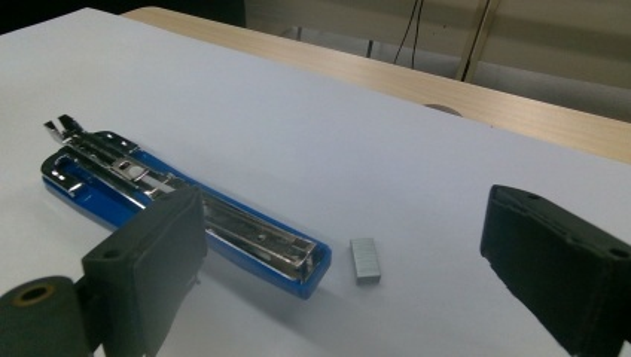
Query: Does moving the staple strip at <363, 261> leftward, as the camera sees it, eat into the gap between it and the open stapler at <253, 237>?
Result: yes
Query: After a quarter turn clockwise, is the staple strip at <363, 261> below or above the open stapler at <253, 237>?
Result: below
